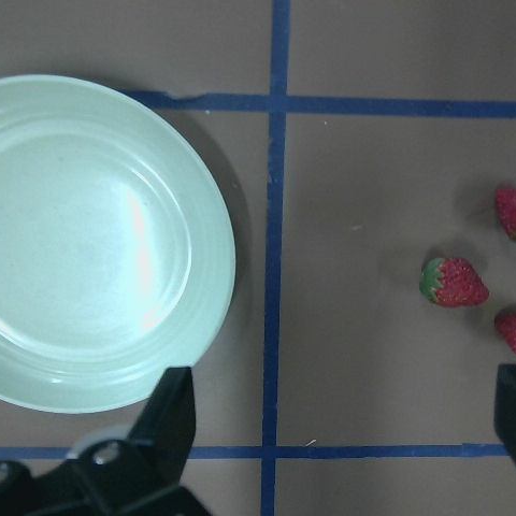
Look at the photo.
The gripper should point straight at the plate at pixel (95, 253). How far must it move in each in-plane direction in millimeters?
141 mm to the left; 11 mm up
how far the strawberry at pixel (450, 284) from gripper fingers
(Unit: millimeters)
154 mm
Going 87 mm along the direction the fingers point: short of the plate at pixel (95, 253) still?
Yes
